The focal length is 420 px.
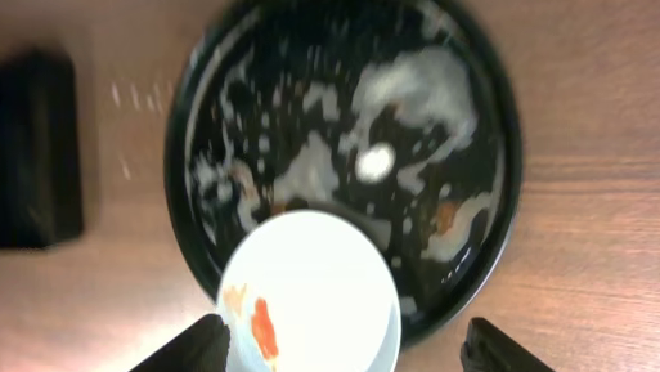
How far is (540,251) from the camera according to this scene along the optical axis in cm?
30.6

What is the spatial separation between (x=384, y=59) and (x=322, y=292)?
0.213 m

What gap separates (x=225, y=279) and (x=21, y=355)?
1.547 feet

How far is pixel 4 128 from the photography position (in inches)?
24.65

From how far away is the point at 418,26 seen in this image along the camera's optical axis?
1.130 ft

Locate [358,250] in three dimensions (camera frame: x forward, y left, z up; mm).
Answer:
(360, -25, -55)

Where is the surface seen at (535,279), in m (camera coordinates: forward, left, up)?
(0.308, -0.155, -0.071)

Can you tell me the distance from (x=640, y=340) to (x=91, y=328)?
0.611m

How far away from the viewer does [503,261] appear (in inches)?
12.55

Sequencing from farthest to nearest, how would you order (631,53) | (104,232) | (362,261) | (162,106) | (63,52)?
(63,52), (104,232), (162,106), (362,261), (631,53)

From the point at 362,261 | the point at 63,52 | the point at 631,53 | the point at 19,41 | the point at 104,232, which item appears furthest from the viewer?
the point at 19,41

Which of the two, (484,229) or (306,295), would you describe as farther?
(306,295)

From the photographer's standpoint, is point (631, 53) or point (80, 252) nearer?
point (631, 53)

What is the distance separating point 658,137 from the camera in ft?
0.889

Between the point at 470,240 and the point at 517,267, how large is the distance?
40 mm

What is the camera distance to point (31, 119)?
1.997 feet

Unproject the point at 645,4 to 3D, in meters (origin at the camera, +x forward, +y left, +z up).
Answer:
(0.274, -0.214, 0.123)

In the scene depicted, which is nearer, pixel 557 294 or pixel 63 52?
pixel 557 294

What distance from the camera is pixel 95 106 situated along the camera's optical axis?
55.9 cm

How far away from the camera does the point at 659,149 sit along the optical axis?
0.271 meters

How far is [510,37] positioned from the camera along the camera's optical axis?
31.5 cm

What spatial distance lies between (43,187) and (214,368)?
22.98 inches

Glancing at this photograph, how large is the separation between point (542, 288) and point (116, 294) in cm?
49.5
